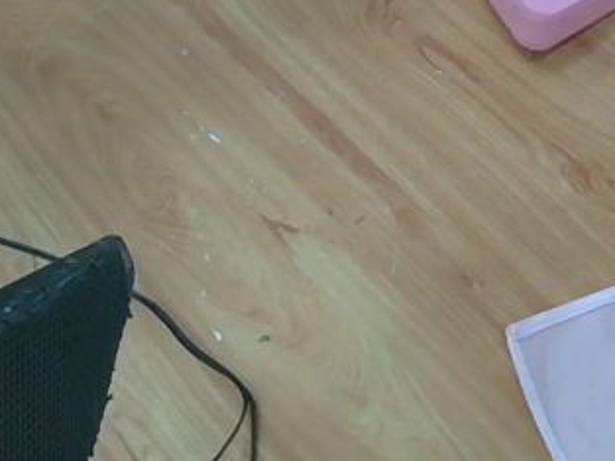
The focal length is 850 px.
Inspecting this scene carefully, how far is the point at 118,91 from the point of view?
547mm

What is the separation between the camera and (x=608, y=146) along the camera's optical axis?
511mm

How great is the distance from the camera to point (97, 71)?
0.56 meters

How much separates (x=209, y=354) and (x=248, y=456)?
5.8cm

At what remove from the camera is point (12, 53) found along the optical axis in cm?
56.4

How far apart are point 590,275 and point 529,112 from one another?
11.5 centimetres

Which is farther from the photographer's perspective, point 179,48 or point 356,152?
point 179,48

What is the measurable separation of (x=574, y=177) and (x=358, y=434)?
20.1 cm

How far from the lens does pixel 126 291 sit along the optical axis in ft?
0.50

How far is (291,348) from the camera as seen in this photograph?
0.47m

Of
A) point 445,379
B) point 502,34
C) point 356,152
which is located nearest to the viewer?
point 445,379

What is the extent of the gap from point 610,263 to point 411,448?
156 millimetres

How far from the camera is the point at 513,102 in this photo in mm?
528

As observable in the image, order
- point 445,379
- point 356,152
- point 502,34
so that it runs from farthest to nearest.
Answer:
point 502,34 > point 356,152 > point 445,379

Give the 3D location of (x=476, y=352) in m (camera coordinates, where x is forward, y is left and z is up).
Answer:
(0.461, -0.093, -0.066)

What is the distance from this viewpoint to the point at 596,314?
463 mm

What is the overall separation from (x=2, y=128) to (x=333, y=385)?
0.26m

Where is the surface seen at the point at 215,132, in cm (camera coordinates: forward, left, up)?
(53.1, 5.5, 6.1)

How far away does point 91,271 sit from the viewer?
135mm

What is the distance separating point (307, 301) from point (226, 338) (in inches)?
1.87

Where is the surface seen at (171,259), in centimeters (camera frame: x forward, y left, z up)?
(49.5, 7.4, -1.5)

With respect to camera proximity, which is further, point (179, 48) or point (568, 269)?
point (179, 48)

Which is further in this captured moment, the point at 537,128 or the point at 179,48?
the point at 179,48
